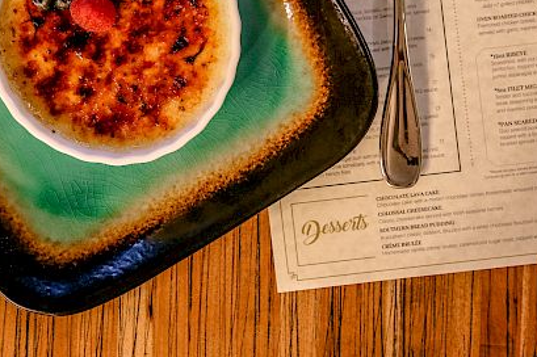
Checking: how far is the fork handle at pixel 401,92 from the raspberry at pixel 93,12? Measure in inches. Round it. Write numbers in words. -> six inches
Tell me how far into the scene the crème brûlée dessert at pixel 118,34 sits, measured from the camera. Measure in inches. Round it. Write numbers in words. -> twenty-two inches
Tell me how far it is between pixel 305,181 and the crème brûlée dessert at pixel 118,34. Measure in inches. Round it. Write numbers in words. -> five inches
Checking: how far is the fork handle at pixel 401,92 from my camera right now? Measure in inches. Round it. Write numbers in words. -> twenty-two inches
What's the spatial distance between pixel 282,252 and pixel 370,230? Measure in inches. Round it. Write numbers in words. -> two inches
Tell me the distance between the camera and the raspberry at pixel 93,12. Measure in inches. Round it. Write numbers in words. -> twenty-one inches
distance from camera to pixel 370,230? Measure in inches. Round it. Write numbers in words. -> twenty-three inches
